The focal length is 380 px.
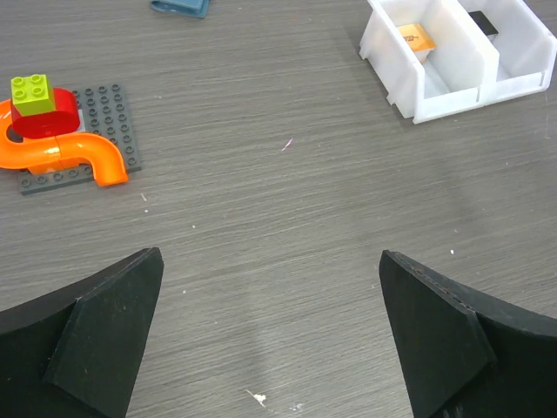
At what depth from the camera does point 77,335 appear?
8.5 centimetres

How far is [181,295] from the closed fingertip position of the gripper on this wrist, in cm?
26.4

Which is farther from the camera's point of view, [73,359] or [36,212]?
[36,212]

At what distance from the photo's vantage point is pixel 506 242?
466mm

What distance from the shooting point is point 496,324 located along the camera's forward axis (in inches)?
2.90

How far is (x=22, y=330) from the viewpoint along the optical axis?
67mm

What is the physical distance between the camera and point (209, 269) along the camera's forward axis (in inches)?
15.78

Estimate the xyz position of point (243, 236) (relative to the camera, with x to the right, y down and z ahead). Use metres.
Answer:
(-0.039, 0.031, 0.422)

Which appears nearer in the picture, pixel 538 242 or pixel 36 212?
pixel 36 212

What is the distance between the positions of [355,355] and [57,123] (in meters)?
0.395

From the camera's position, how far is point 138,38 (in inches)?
20.52

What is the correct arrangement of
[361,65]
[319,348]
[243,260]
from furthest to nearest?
1. [361,65]
2. [243,260]
3. [319,348]

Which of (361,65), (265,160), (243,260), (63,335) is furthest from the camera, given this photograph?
(361,65)

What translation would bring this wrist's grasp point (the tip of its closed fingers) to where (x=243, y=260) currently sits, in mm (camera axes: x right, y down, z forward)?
(-34, 38, 261)

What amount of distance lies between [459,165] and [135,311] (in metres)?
0.492

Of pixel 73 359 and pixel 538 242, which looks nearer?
pixel 73 359

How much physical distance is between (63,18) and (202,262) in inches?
15.97

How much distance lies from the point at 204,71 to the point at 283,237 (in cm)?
25.8

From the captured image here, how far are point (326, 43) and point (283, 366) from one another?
17.97 inches

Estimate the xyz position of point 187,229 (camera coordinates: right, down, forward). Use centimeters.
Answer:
(-10.0, 2.3, 41.6)

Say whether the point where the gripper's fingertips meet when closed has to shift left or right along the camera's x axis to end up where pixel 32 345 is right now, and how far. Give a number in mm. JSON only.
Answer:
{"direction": "left", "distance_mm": 42}

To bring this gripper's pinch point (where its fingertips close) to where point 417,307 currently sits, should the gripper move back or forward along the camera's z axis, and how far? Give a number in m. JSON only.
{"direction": "back", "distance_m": 0.039}

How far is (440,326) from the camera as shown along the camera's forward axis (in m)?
0.095

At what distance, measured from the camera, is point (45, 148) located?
398 mm

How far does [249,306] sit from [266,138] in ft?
0.692

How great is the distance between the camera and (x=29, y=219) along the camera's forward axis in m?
0.396

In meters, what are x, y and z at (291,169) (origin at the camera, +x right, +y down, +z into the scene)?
(0.017, -0.049, 0.467)
